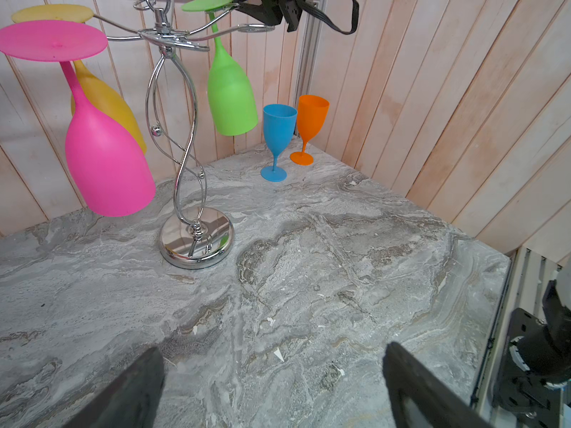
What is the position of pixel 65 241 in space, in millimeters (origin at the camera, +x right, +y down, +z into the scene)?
(-416, 48, 429)

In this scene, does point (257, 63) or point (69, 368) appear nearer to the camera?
point (69, 368)

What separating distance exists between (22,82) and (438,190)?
0.932 metres

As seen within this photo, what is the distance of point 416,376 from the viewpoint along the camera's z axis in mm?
75

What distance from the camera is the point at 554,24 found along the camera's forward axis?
481 mm

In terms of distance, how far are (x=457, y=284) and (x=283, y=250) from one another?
0.359 metres

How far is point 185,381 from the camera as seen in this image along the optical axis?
30.8 cm

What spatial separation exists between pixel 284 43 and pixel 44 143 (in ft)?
2.092

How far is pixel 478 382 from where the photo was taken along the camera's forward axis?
0.376 m

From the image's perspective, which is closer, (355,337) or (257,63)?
(355,337)

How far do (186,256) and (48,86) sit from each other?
1.187 ft

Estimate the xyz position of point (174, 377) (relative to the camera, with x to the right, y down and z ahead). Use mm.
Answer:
(-150, 206, 310)

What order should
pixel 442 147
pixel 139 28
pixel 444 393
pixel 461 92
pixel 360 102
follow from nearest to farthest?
pixel 444 393 → pixel 139 28 → pixel 461 92 → pixel 442 147 → pixel 360 102

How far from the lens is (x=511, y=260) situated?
613mm

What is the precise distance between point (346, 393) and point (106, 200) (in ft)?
1.279

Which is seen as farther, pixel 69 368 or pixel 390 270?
pixel 390 270

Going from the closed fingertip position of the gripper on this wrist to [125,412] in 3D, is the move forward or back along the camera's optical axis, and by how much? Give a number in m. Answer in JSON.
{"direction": "back", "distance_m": 0.026}

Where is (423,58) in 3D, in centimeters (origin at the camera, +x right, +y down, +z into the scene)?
(33.7, -35.7, 62.2)

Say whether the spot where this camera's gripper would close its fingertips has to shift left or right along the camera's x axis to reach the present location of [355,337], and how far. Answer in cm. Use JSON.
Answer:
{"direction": "right", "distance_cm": 11.9}

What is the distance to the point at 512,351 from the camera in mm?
401

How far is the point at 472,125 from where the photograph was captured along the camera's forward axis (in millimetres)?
606

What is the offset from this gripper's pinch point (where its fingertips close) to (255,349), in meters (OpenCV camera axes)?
(-0.040, 0.136, 0.259)

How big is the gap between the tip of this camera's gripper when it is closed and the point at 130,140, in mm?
284

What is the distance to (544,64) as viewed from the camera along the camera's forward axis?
504 mm

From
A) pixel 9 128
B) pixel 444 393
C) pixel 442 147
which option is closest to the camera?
pixel 444 393

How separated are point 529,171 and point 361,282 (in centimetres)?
46.3

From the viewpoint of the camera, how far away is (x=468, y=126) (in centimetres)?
61.1
